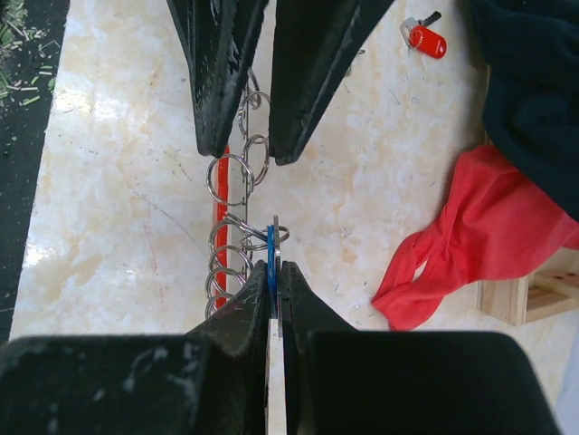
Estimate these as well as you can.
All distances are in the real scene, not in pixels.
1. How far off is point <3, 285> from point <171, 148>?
168mm
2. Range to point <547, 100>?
327mm
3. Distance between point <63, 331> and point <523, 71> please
458mm
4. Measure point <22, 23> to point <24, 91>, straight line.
47mm
